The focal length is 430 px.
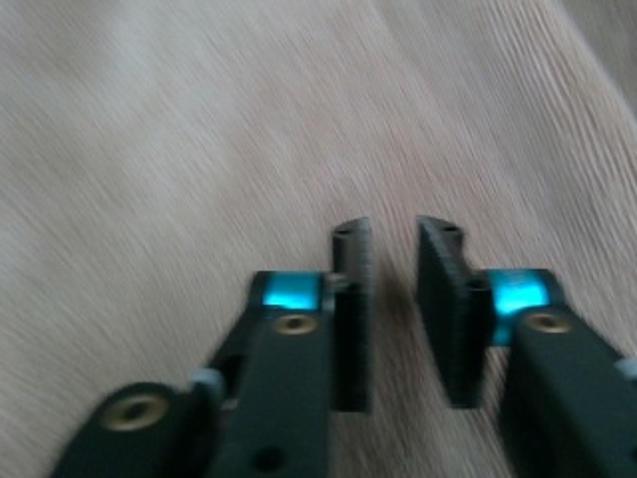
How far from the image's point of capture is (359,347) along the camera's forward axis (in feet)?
0.27

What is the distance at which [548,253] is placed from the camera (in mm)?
138

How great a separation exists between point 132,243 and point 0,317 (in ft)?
0.16

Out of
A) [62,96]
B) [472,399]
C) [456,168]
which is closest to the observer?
[472,399]

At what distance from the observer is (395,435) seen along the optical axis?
118 mm

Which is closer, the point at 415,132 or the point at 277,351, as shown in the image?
the point at 277,351

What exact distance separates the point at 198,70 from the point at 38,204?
8.2cm

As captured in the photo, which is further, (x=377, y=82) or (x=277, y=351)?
(x=377, y=82)

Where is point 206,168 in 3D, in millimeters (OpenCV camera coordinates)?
(-42, -26, 165)

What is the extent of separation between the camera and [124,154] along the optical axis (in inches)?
6.81

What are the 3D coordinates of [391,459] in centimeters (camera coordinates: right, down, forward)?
(2.0, 6.1, 11.8)

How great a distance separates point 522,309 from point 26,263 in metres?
0.16

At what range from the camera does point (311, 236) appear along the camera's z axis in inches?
5.86

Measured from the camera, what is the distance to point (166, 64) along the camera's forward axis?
0.19m

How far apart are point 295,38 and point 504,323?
156 mm

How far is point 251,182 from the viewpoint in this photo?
0.16 meters

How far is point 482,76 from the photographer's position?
0.16 metres

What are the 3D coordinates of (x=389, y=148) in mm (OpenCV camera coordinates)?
(26, -33, 158)

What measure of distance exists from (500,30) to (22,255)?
0.20 metres

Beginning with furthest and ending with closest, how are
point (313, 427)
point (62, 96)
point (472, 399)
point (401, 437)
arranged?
point (62, 96) → point (401, 437) → point (472, 399) → point (313, 427)

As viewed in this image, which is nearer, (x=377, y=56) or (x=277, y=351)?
(x=277, y=351)

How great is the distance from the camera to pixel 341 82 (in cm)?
17.3

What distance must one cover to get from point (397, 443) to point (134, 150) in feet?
0.46
